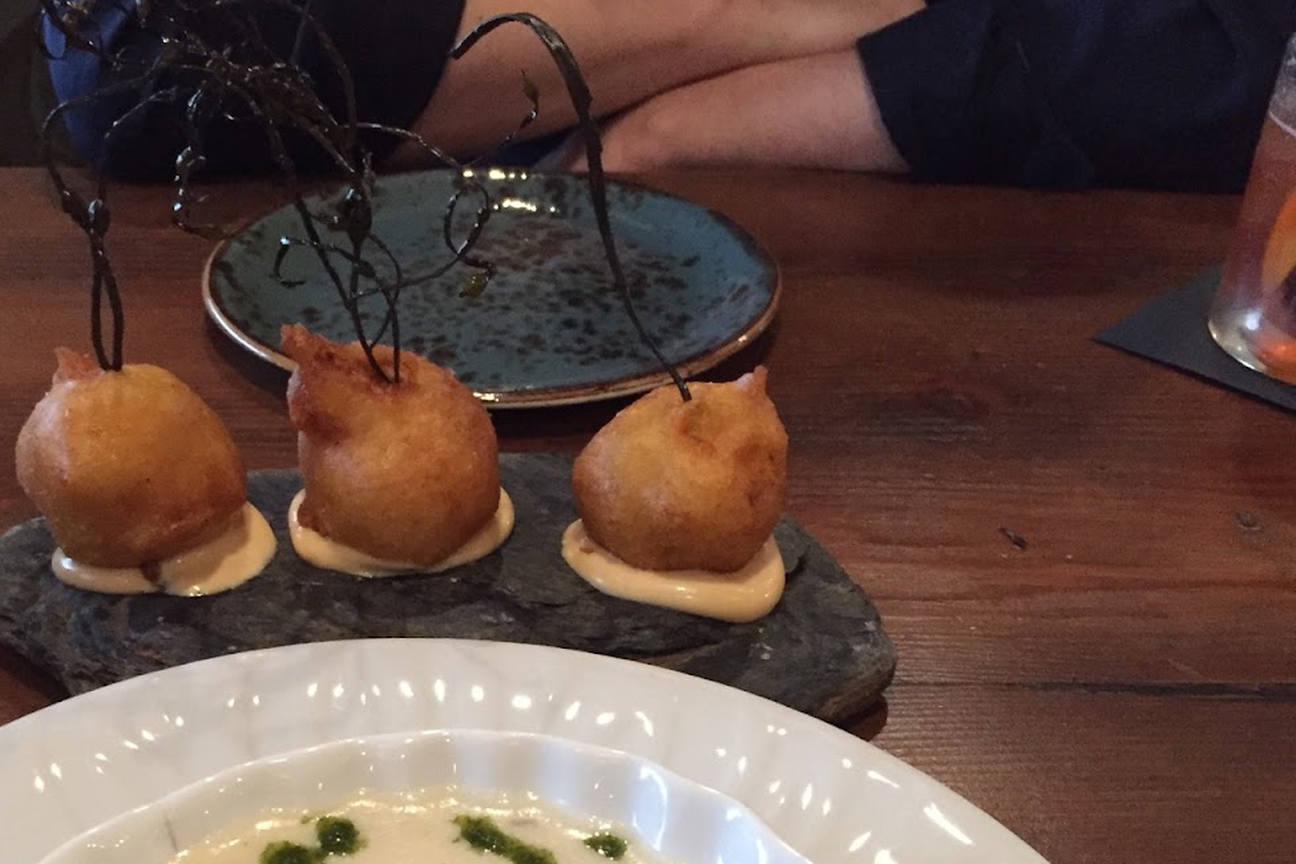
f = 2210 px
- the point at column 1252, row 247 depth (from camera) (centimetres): 68
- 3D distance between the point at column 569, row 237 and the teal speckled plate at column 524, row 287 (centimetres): 4
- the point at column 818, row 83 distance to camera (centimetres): 82
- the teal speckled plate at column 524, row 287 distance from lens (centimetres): 72
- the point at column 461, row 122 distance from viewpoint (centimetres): 86
